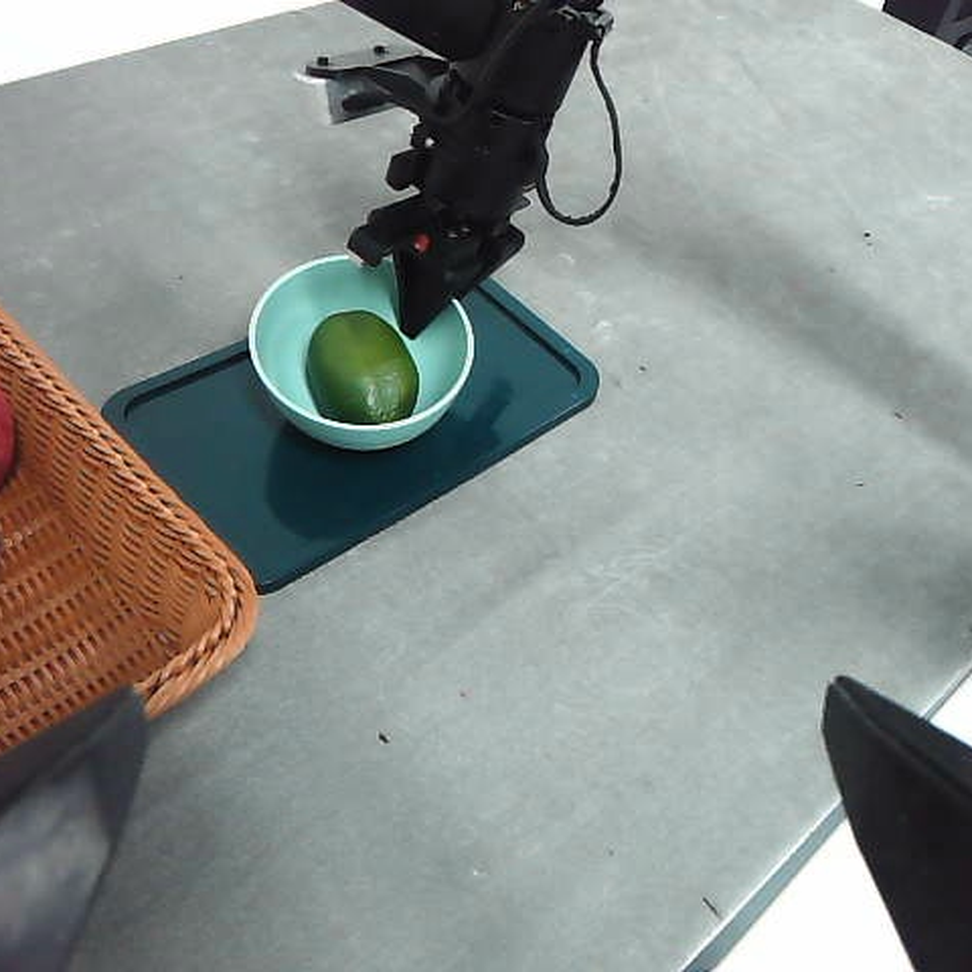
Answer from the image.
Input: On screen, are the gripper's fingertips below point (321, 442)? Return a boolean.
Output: True.
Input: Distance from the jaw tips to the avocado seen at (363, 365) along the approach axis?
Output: Approx. 38 centimetres.
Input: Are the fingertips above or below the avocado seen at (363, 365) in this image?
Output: Below.
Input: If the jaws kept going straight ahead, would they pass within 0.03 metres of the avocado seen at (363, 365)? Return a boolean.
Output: false
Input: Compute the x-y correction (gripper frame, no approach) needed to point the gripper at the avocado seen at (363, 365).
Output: Left: 7 centimetres / down: 4 centimetres.
